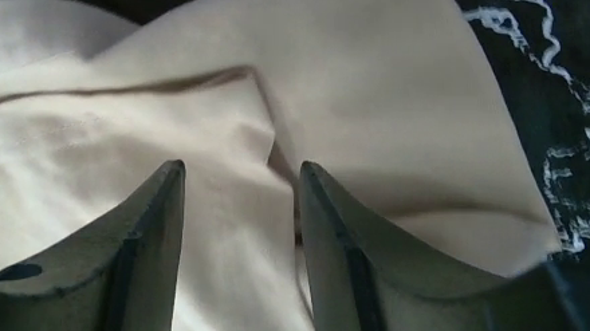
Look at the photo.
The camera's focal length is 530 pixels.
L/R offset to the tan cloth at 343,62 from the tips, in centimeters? 2.9 cm to the right
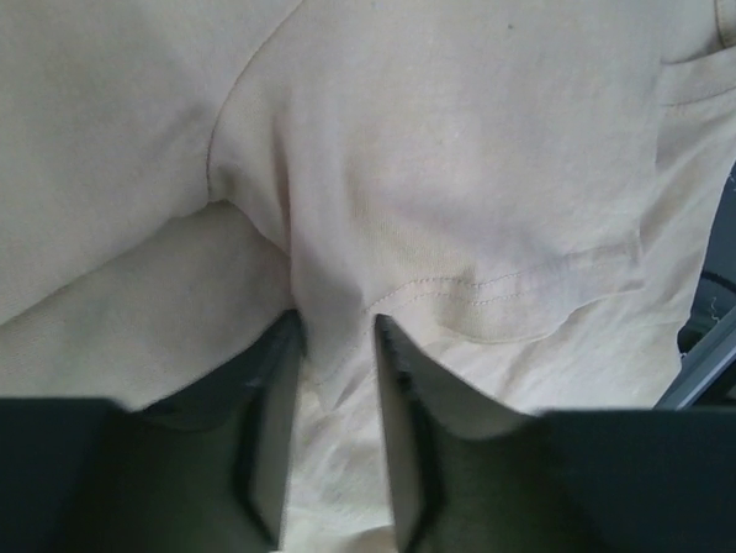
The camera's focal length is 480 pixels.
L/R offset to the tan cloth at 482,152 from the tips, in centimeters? 4.9 cm to the right
